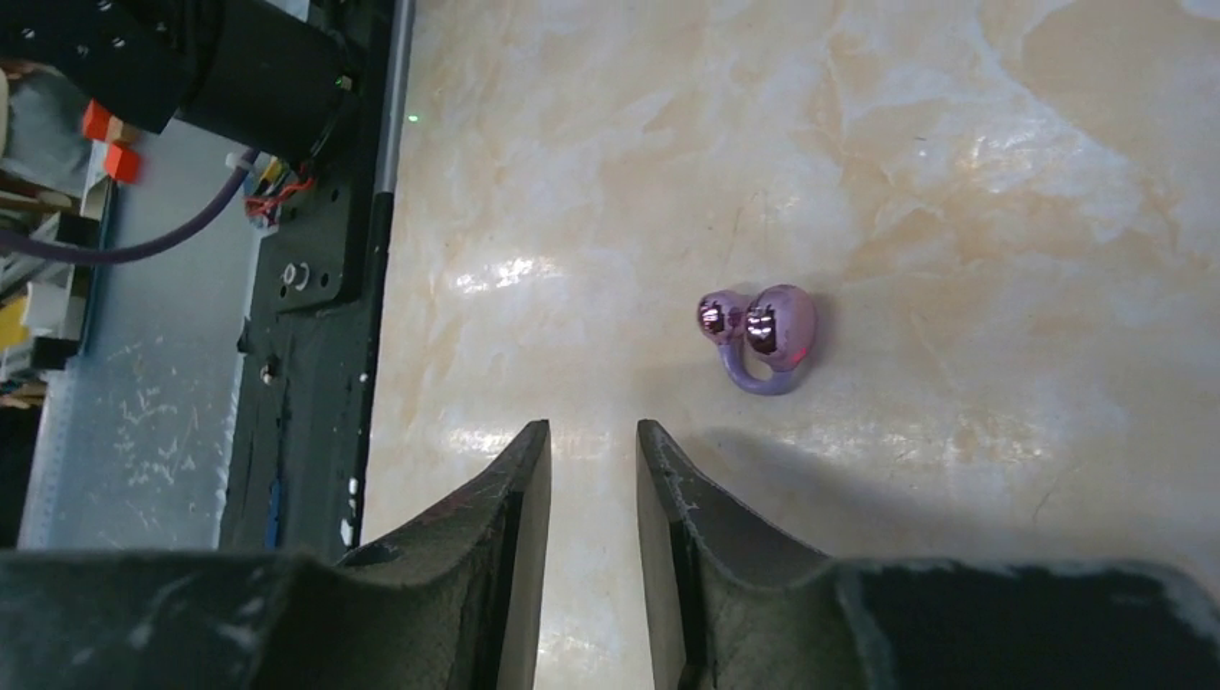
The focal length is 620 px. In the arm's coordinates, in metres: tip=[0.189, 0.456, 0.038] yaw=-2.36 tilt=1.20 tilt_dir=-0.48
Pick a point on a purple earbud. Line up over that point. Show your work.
Purple earbud: pixel (773, 322)
Spot straight below the gripper: (647, 441)
Offset right in the picture ≈ 0.042 m
Offset up in the picture ≈ 0.023 m
Picture right, in the arm's axes = (cos(yaw), sin(yaw)) = (cos(-2.36), sin(-2.36)) = (-0.710, -0.704)
Picture up, in the arm's axes = (-sin(yaw), cos(yaw)) = (0.704, -0.710)
Move = offset right × picture right + offset up × picture up = 0.042 × (-0.710, -0.704) + 0.023 × (0.704, -0.710) = (-0.014, -0.046) m
Goal = tip + move = (0.189, 0.456) + (-0.014, -0.046) = (0.175, 0.410) m
Distance to move = √((-0.014)² + (-0.046)²) = 0.048 m
Lined up before the move (within 0.02 m)? 0.048 ≥ 0.02, so no
